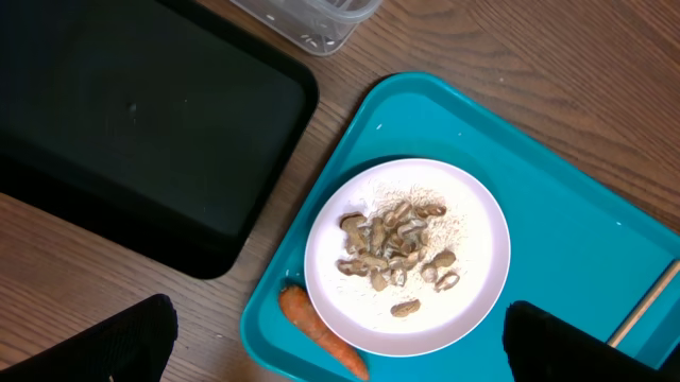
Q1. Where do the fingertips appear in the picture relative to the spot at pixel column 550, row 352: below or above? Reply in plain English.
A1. In the picture, the fingertips are above the spot at pixel column 550, row 352.

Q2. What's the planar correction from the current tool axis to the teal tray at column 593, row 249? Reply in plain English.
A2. The alignment correction needed for the teal tray at column 593, row 249 in the tool frame is 25.3 centimetres right and 13.1 centimetres down.

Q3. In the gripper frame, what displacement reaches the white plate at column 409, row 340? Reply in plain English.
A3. The TCP reaches the white plate at column 409, row 340 after a tool-frame translation of 6.6 centimetres right, 20.1 centimetres down and 16.3 centimetres forward.

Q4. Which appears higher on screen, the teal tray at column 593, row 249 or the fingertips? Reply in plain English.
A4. In the image, the teal tray at column 593, row 249 appears higher than the fingertips.

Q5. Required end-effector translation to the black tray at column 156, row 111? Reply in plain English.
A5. In the end effector's own frame, reaching the black tray at column 156, row 111 takes a move of 15.1 centimetres left, 0.7 centimetres up and 21.1 centimetres forward.

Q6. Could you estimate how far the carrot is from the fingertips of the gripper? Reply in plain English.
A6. The carrot is located 21.5 centimetres from the end effector's fingertips.

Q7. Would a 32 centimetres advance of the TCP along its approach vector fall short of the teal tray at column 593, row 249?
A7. no

